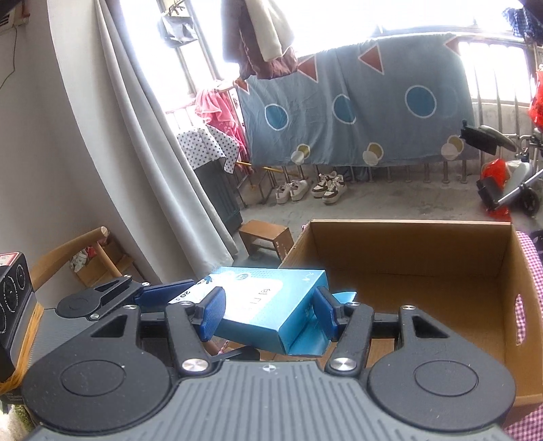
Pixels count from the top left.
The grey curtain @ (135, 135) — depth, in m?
0.946
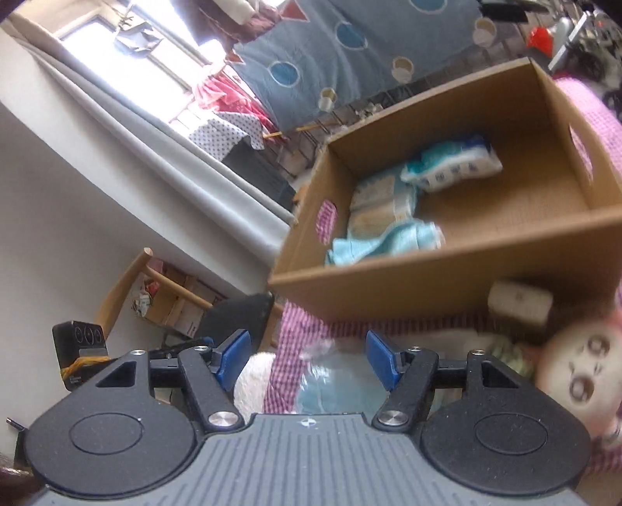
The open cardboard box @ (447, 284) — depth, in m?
0.219
